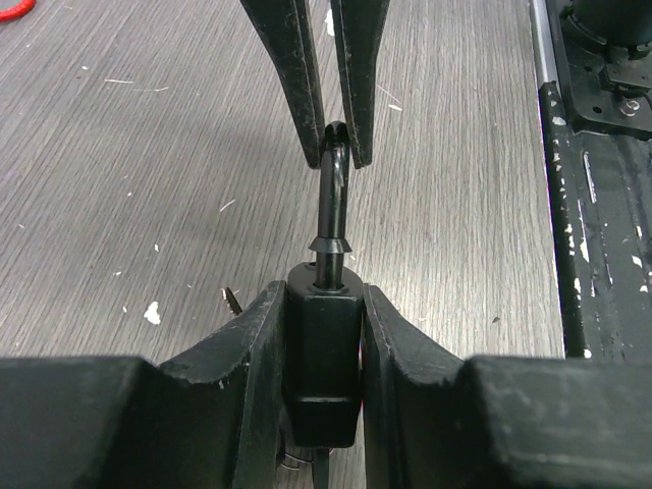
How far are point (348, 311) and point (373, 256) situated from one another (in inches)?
3.53

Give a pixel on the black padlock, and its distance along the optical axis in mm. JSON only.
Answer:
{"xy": [324, 357], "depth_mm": 115}

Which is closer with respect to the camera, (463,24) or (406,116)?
(406,116)

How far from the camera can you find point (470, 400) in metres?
0.038

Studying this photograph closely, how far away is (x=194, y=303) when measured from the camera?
0.182 meters

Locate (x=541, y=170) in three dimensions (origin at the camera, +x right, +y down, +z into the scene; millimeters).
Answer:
(129, -45, 238)

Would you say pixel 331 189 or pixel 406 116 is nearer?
pixel 331 189

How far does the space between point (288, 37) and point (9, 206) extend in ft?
0.598

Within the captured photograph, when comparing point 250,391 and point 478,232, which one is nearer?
point 250,391

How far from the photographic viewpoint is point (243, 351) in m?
0.083

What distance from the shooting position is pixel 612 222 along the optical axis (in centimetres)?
22.5

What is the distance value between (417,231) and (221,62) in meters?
0.167

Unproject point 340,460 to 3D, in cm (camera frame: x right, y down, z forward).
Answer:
(0.6, 8.5, 15.7)

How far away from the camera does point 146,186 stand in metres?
0.208

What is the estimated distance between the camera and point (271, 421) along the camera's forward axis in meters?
0.094

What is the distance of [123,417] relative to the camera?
33 millimetres

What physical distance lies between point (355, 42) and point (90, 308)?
15.8 cm

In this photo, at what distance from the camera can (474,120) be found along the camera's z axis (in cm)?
25.3
